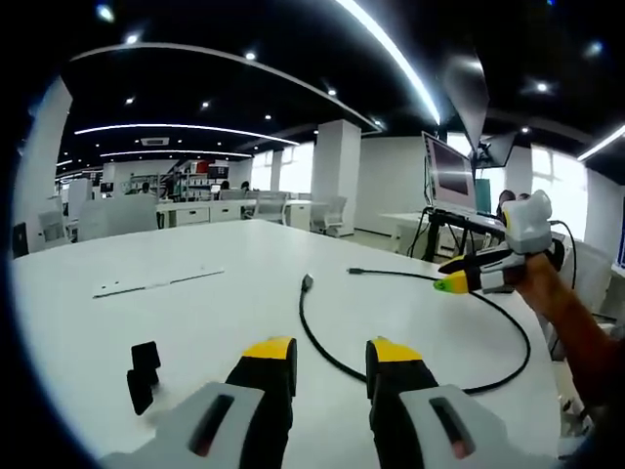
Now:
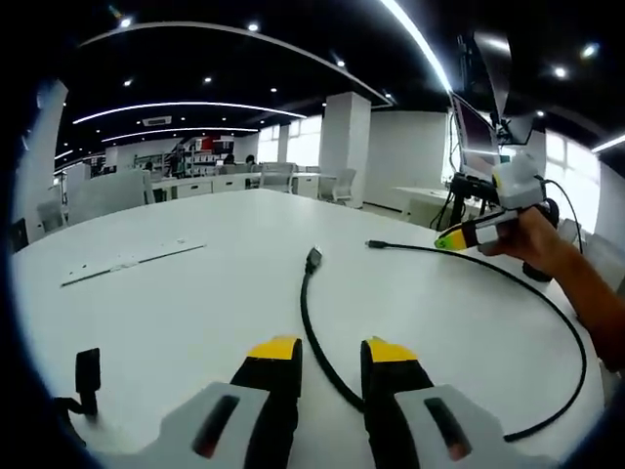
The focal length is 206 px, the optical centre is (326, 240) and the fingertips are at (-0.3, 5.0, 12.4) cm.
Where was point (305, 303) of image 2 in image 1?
[303, 315]
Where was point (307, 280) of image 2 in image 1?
[303, 297]
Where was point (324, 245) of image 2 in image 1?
[315, 272]
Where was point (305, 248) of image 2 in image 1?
[300, 275]
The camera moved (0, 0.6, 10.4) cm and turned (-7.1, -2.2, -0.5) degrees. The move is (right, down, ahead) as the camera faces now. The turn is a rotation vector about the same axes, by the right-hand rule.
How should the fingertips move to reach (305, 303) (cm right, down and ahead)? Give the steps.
Same point in image 1: (303, 315)
Lens distortion: too large to triangulate
Estimated depth ≈ 17.4 cm
Right of the camera ≈ -1.8 cm
Down from the camera ≈ 5.5 cm
Offset = (right, down, depth) − fingertips = (-1.8, 5.5, 17.4) − (-0.3, 5.0, 12.4) = (-1.5, 0.5, 5.0) cm
Between the fingers? no
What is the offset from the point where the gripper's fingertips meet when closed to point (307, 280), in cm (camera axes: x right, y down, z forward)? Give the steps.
Same point in image 1: (303, 297)
Lens distortion: too large to triangulate
Estimated depth ≈ 20.9 cm
Right of the camera ≈ -2.0 cm
Down from the camera ≈ 4.2 cm
Offset = (right, down, depth) − fingertips = (-2.0, 4.2, 20.9) − (-0.3, 5.0, 12.4) = (-1.7, -0.8, 8.5) cm
Between the fingers? no
